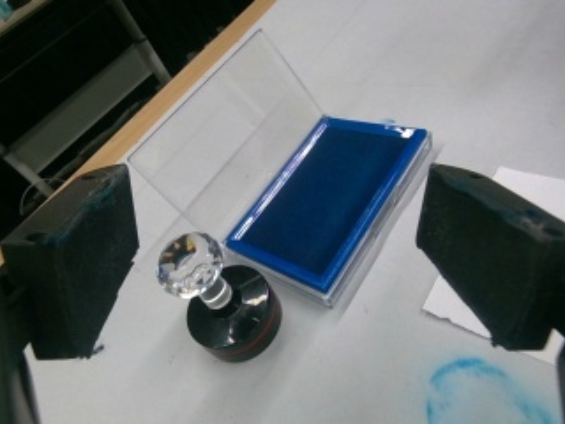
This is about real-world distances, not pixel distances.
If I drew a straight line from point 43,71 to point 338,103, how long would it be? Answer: 62 inches.
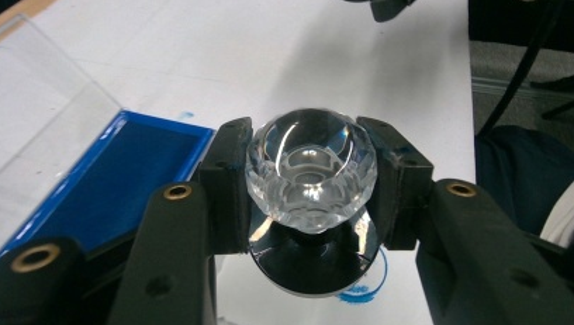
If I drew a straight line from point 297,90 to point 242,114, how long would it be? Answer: 2 inches.
